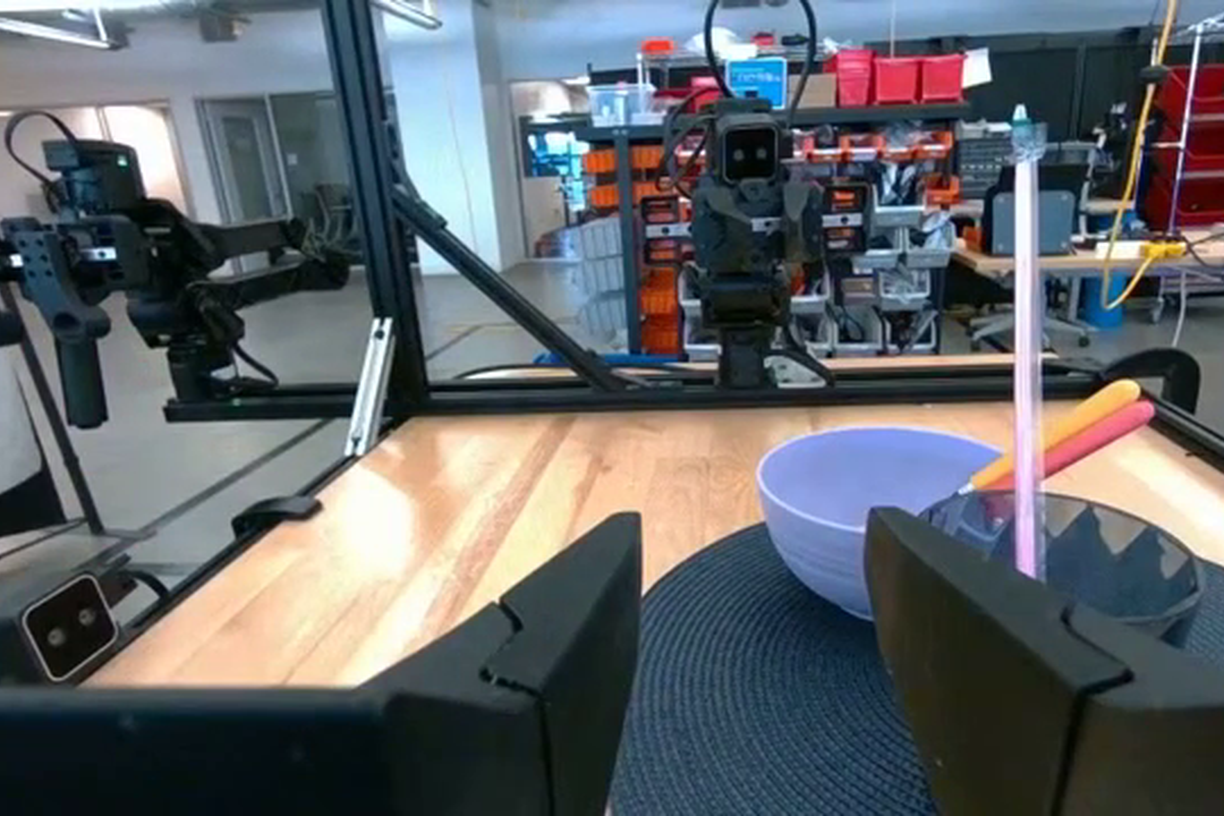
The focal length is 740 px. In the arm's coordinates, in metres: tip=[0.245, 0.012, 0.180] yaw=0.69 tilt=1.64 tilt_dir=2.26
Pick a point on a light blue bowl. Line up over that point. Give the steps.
Light blue bowl: at (842, 472)
Going straight down, the gripper lands: below the image
Error right in the image ~ 0.083 m
Error up in the image ~ 0.339 m
Image right, in the arm's axes = (cos(yaw), sin(yaw)) = (cos(0.69), sin(0.69)) = (0.771, 0.637)
Image up, in the arm's axes = (-sin(yaw), cos(yaw)) = (-0.637, 0.771)
Move = error right * image right + error up * image up = 0.083 * (0.771, 0.637) + 0.339 * (-0.637, 0.771) = (-0.152, 0.314) m
Goal = tip + move = (0.245, 0.012) + (-0.152, 0.314) = (0.093, 0.326) m
Length of the move = sqrt((-0.152)**2 + 0.314**2) = 0.349 m
Already lined up (within 0.02 m)? 0.349 >= 0.02, so no
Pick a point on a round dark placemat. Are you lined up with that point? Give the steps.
Round dark placemat: at (765, 733)
Going straight down, the gripper lands: below the image
Error right in the image ~ 0.016 m
Error up in the image ~ 0.173 m
Image right, in the arm's axes = (cos(yaw), sin(yaw)) = (cos(0.69), sin(0.69)) = (0.771, 0.637)
Image up, in the arm's axes = (-sin(yaw), cos(yaw)) = (-0.637, 0.771)
Move = error right * image right + error up * image up = 0.016 * (0.771, 0.637) + 0.173 * (-0.637, 0.771) = (-0.098, 0.144) m
Goal = tip + move = (0.245, 0.012) + (-0.098, 0.144) = (0.147, 0.156) m
Length of the move = sqrt((-0.098)**2 + 0.144**2) = 0.174 m
Lined up (within 0.02 m)? 0.174 >= 0.02, so no
